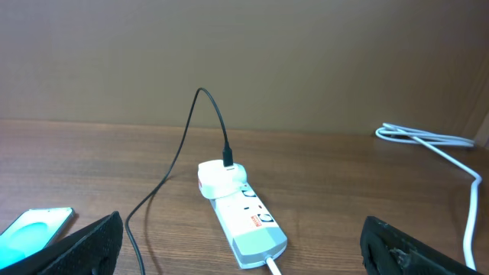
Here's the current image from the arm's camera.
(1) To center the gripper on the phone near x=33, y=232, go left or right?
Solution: left
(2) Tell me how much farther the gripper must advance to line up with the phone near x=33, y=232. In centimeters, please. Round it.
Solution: 16
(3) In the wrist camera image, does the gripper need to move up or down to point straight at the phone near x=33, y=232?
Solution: down
